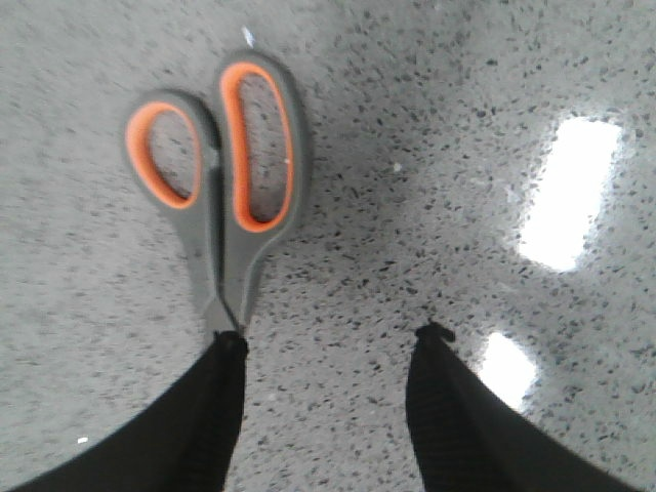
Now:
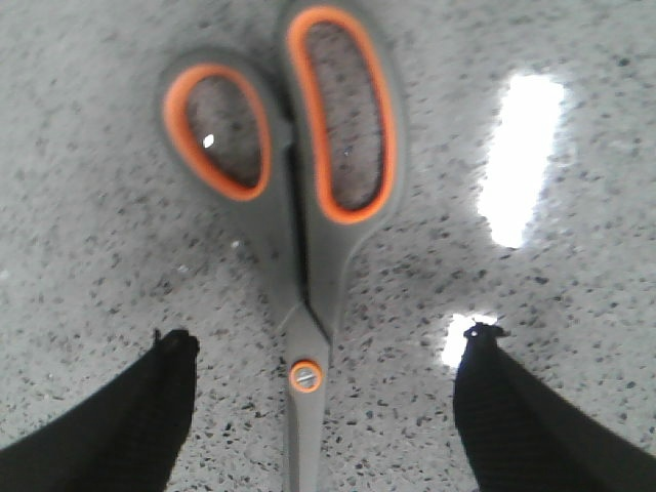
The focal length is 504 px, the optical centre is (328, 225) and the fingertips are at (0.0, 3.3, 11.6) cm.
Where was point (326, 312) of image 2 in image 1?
[235, 304]
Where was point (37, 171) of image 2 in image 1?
[36, 179]
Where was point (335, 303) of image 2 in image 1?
[242, 298]
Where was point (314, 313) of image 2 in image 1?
[226, 305]
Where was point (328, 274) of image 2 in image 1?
[238, 273]
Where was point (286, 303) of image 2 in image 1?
[205, 295]
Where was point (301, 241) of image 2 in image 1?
[221, 245]
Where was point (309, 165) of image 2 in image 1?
[228, 184]
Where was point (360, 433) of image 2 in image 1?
[262, 413]
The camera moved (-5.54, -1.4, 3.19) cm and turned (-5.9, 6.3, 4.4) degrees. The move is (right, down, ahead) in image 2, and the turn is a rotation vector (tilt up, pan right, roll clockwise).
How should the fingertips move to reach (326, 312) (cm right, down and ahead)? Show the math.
Match in image 1: (235, 304)
Lens distortion: small
Corrected for the turn = (235, 304) rotated by (5.9, -6.3, -4.4) degrees = (182, 262)
Shift in x = 182 - 326 = -144 px
Pixels from centre = 182 - 328 = -146 px
Depth = (focal length * move right - pixels from centre * move ahead) / shift = (504 * (-5.54) - (-146) * 3.19) / (-144) = (-2792.16 - (-465.74)) / (-144) = -2326.42 / (-144) = 16.2 cm
Right of the camera = (x - centre x) * depth / focal length = (326 - 328) * 16.2 / 504 = -0.1 cm
Down from the camera = (y - centre y) * depth / focal length = (312 - 225) * 16.2 / 504 = 2.8 cm
Offset = (right, down, depth) - fingertips = (-0.1, 2.8, 16.2) - (0.0, 3.3, 11.6) = (-0.1, -0.5, 4.6) cm
Between the fingers? no
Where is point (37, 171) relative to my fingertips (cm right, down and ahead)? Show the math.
Match in image 1: (36, 179)
Lens distortion: small
Corrected for the turn = (36, 179) rotated by (5.9, -6.3, -4.4) degrees = (-53, 147)
Shift in x = -53 - 37 = -90 px
Pixels from centre = -53 - 328 = -381 px
Depth = (focal length * move right - pixels from centre * move ahead) / shift = (504 * (-5.54) - (-381) * 3.19) / (-90) = (-2792.16 - (-1215.39)) / (-90) = -1576.77 / (-90) = 17.5 cm
Right of the camera: about -10.0 cm
Down from the camera: about -1.8 cm
Offset = (right, down, depth) - fingertips = (-10.0, -1.8, 17.5) - (0.0, 3.3, 11.6) = (-10.0, -5.1, 5.9) cm
Between the fingers? no
